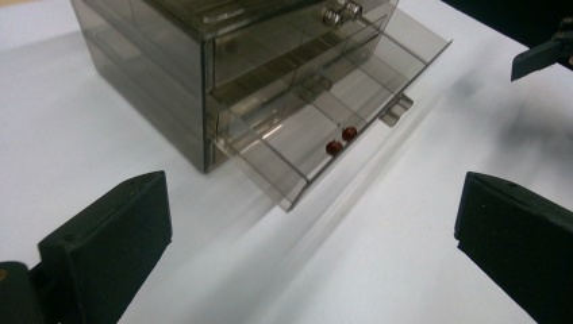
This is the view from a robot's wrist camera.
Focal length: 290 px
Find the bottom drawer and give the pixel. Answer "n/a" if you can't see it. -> (318, 145)
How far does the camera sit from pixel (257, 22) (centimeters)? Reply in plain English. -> 14.1 centimeters from the camera.
